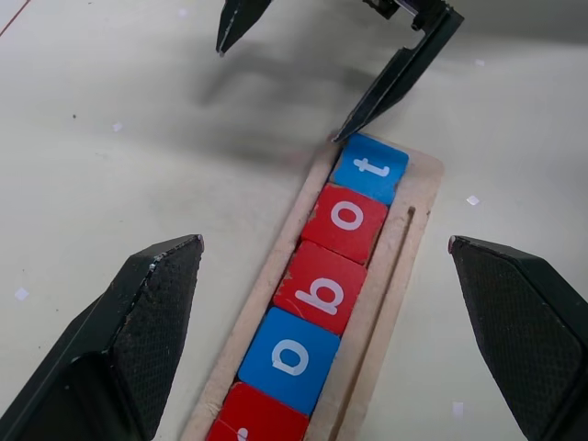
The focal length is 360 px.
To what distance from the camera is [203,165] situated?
0.183 meters

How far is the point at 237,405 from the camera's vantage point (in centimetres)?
13.7

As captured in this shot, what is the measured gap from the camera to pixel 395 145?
0.631 ft

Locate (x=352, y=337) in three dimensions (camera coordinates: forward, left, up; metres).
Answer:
(0.153, -0.024, -0.049)

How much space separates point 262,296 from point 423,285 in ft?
0.239

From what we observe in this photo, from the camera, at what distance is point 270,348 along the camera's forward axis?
14.5 cm

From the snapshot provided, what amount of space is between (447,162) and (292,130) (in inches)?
3.29

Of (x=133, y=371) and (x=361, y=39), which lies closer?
(x=133, y=371)

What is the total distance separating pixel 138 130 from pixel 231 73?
0.061m

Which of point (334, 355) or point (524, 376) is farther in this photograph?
point (334, 355)

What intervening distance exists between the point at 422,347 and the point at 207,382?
9.0 centimetres

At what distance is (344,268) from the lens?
15.9 centimetres

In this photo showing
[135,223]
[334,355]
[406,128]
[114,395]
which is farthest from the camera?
[406,128]

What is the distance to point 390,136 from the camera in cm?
19.5

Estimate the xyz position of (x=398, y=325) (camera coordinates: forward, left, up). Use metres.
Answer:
(0.157, -0.045, -0.045)

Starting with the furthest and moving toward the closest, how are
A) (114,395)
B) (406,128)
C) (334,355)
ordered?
(406,128) > (334,355) > (114,395)

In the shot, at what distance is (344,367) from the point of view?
0.484 feet

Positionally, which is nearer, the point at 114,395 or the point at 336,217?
the point at 114,395

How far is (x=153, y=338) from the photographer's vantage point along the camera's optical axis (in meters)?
0.071

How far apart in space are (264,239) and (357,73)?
0.378 feet

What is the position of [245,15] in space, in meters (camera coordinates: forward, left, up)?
(0.180, 0.025, 0.104)

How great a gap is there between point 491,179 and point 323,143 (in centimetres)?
8.9

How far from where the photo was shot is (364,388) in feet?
0.475
